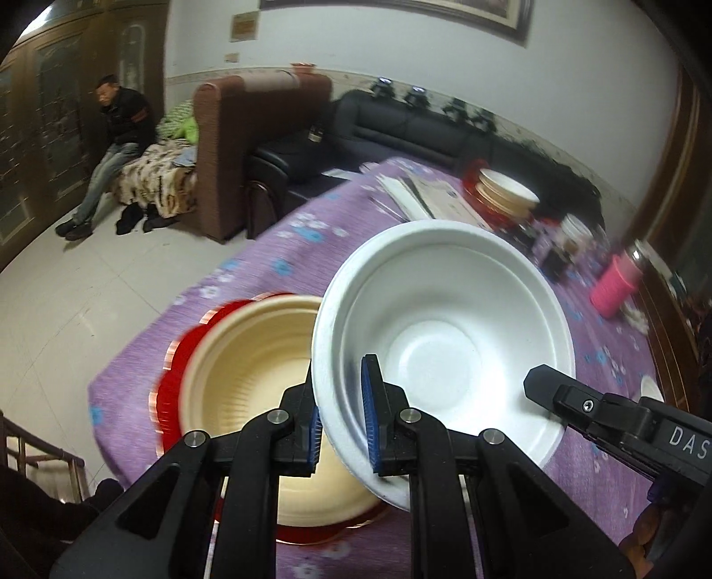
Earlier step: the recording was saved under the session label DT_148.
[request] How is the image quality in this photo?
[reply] The view has wide-angle distortion with dark corners, and the details look somewhat soft.
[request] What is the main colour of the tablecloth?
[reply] Purple
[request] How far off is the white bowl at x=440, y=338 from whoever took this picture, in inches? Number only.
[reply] 5.6
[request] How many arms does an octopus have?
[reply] Eight arms
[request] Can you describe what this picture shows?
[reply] A black gripper holds a bowl above a table covered with a floral cloth, while a person sits near a sofa in the background of a living room.
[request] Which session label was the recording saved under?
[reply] DT_148
